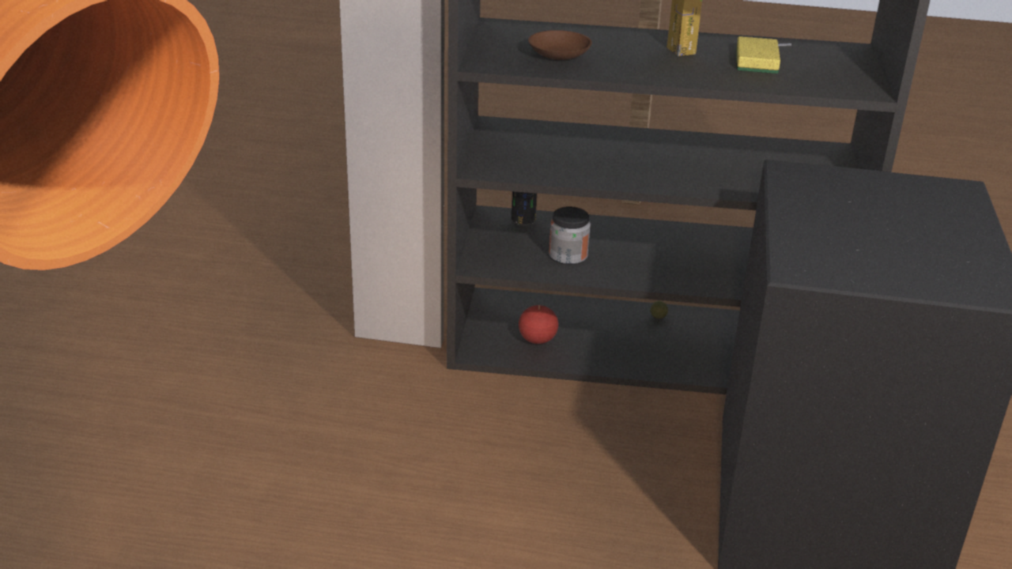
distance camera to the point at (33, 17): 25.1 centimeters
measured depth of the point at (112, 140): 32.2 centimeters
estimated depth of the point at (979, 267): 169.4 centimeters
